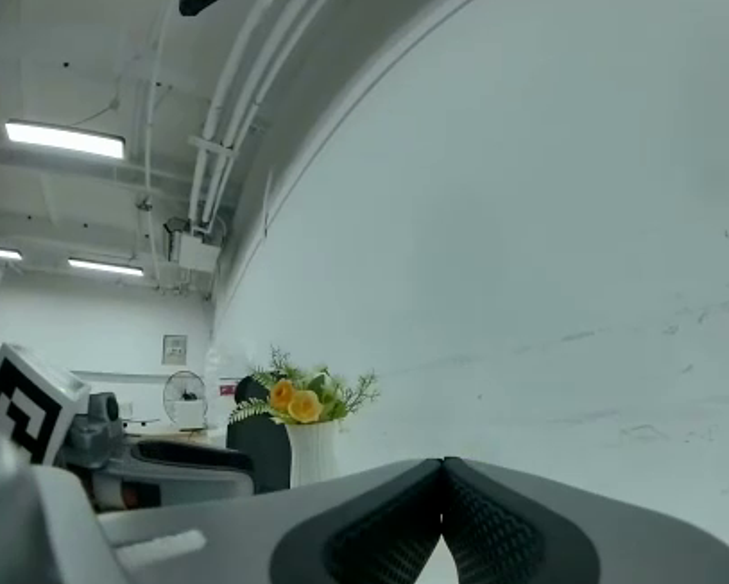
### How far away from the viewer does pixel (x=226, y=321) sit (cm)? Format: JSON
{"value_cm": 321.4}

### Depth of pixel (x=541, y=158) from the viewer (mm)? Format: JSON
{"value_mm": 360}

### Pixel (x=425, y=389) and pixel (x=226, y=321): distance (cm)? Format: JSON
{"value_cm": 324.5}

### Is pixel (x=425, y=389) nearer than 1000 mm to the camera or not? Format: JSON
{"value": true}

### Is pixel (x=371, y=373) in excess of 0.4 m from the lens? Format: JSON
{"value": true}

